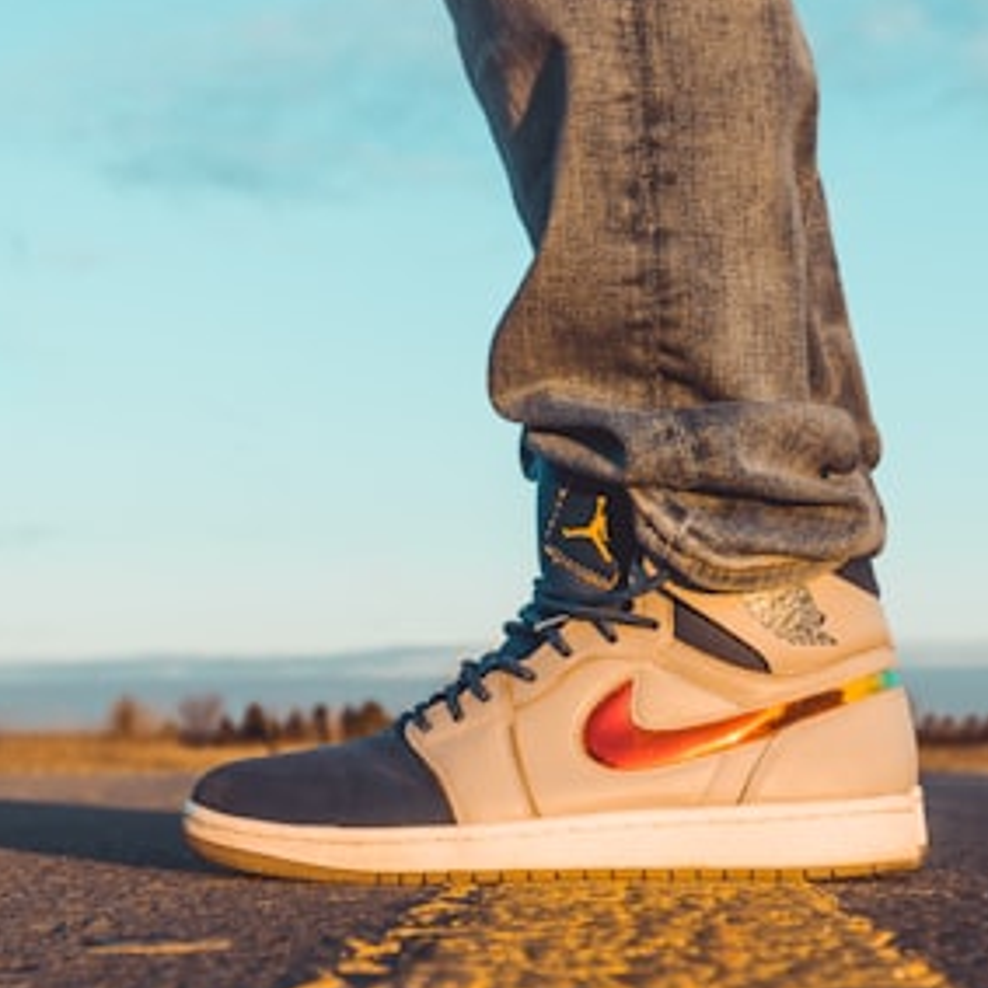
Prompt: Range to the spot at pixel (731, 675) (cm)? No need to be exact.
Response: 103 centimeters

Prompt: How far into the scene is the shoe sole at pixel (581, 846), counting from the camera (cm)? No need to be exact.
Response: 102 centimeters

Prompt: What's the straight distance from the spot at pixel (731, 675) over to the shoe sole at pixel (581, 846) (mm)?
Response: 94 millimeters

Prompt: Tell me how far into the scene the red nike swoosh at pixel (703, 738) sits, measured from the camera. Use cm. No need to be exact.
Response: 103 centimeters

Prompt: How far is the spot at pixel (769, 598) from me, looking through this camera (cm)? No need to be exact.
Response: 104 centimeters

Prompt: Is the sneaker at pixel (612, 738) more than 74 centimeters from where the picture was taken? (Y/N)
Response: Y

